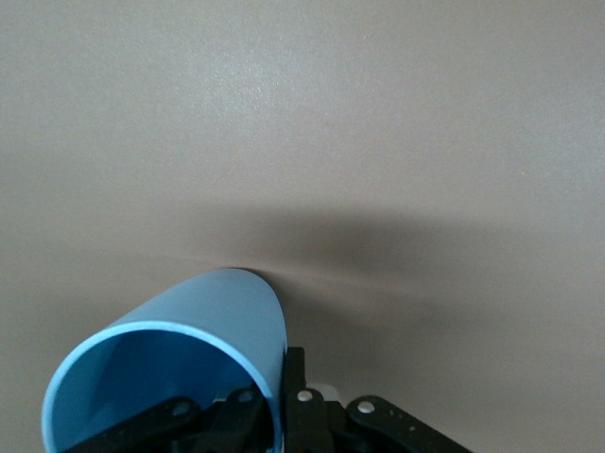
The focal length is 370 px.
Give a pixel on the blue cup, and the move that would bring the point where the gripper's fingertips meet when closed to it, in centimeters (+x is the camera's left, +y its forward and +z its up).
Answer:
(180, 349), offset (5.8, 3.5, -0.3)

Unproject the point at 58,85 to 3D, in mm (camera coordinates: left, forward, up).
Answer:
(130, 191, 77)

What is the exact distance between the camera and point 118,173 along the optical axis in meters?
0.203

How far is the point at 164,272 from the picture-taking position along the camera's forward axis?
21.7 centimetres

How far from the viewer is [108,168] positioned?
20.2 cm

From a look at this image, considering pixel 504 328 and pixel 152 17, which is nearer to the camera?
pixel 152 17

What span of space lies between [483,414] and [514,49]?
225 mm

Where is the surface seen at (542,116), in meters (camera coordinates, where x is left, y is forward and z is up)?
(-0.128, 0.197, 0.062)

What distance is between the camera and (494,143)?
0.657 feet

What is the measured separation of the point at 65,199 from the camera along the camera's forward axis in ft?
0.677

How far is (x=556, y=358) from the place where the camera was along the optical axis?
9.17 inches

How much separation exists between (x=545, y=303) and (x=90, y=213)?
27.7 centimetres

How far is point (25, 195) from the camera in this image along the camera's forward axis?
206 millimetres

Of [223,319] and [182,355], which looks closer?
[223,319]

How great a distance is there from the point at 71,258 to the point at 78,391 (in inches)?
4.34

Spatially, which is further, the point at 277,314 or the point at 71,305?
the point at 71,305

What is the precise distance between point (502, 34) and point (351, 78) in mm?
80

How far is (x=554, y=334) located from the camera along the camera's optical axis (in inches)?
9.01
